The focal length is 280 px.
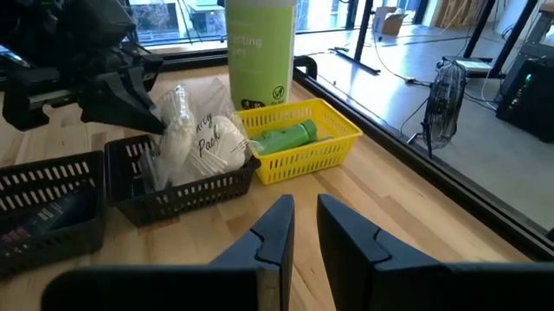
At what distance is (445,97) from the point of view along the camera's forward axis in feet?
5.64

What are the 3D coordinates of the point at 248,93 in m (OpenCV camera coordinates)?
(-0.053, -0.100, 0.451)

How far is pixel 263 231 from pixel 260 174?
27.6 centimetres

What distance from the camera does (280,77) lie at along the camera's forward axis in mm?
442

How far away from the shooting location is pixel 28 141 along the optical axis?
412 mm

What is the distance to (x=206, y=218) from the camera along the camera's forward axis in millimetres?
317

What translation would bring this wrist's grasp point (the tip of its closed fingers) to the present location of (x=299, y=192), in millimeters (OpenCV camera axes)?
(12, 28, 250)

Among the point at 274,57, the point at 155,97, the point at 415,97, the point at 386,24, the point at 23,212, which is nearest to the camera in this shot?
the point at 23,212

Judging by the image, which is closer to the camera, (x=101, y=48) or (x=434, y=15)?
(x=101, y=48)

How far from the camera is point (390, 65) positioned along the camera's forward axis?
329.5cm

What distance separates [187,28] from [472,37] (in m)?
3.38

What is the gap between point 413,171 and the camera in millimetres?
406

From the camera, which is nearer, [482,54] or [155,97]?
[155,97]

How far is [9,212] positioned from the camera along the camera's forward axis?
29.8 cm

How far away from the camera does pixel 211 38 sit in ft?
10.95

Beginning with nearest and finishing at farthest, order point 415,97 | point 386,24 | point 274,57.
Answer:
point 274,57 → point 415,97 → point 386,24

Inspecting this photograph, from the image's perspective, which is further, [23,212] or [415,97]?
[415,97]

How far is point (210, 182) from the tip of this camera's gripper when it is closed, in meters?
0.21

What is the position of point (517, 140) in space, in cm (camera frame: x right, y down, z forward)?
(184.4, -12.4, 218.9)

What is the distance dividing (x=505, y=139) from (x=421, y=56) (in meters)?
1.86

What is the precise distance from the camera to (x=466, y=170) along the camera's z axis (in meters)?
1.84

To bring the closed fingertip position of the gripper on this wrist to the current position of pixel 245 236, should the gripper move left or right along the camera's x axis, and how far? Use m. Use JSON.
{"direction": "left", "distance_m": 0.020}

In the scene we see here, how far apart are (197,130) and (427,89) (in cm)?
302.8

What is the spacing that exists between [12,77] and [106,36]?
3.46 inches

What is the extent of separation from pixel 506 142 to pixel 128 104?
2.66 m

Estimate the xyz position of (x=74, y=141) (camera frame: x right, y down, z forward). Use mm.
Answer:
(-313, -22, 420)

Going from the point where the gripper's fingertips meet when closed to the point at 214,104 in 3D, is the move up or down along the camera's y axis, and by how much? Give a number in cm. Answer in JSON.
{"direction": "up", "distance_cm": 7.9}
